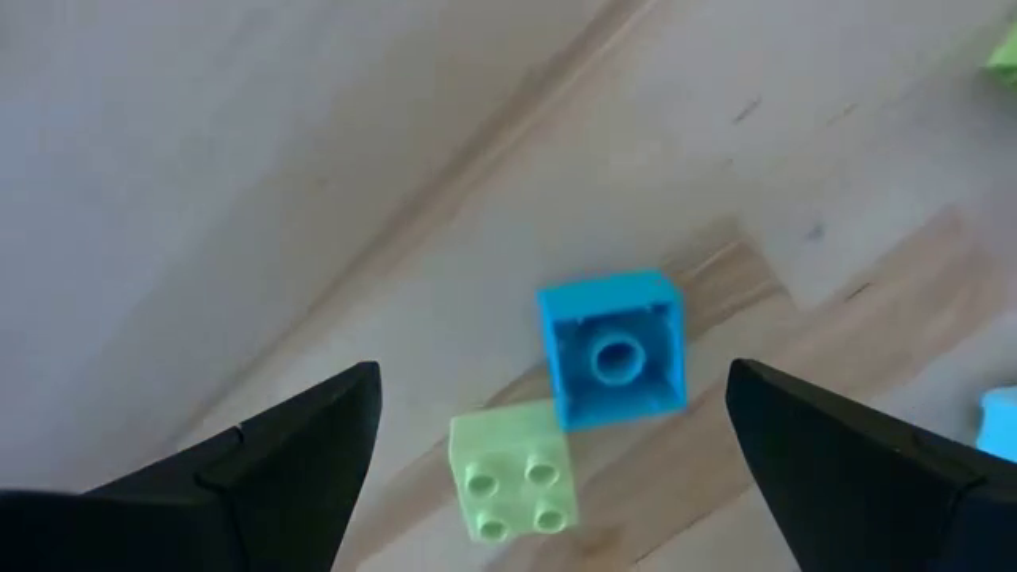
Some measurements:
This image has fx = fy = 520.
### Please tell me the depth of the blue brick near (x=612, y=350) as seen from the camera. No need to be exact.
13 cm

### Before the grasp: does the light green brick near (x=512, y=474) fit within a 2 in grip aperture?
yes

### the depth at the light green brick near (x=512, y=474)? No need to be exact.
14 cm

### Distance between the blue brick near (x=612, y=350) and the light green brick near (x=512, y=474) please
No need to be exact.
4 cm

